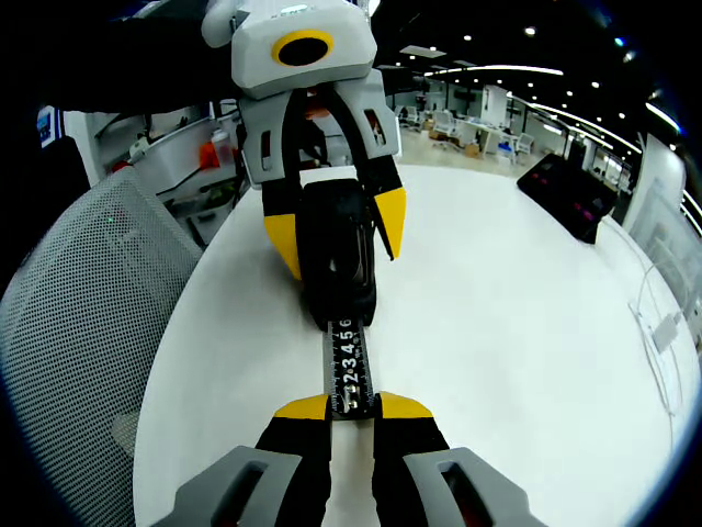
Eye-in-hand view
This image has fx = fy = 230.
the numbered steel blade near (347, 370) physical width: 2.6 centimetres
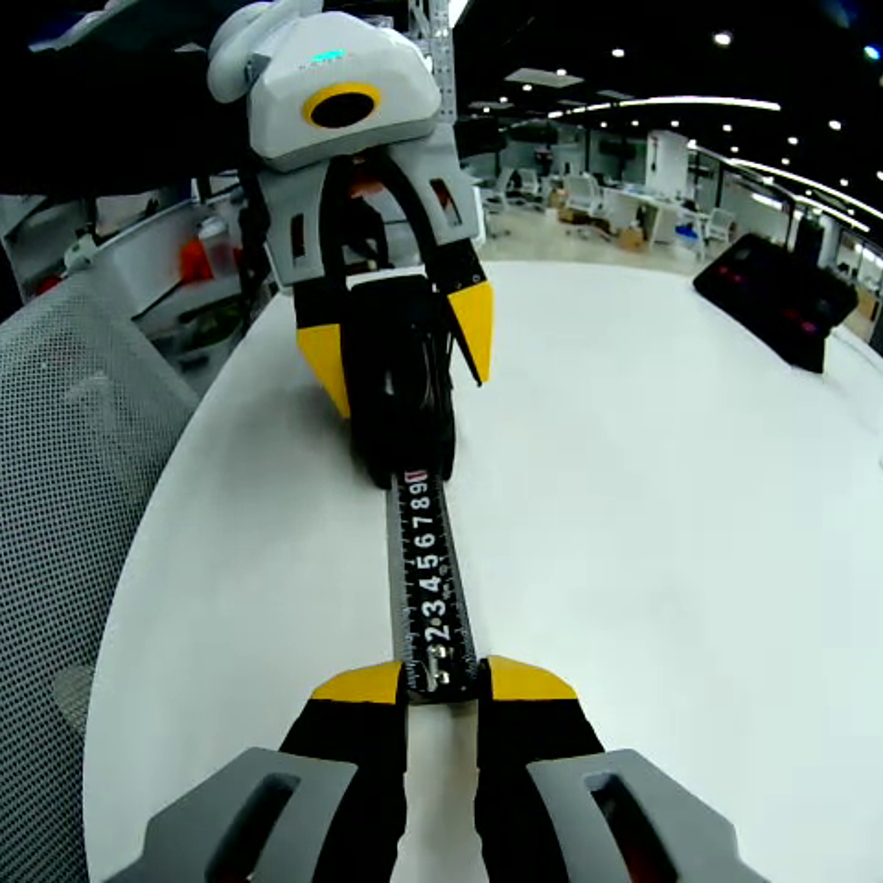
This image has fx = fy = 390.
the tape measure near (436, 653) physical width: 2.4 centimetres
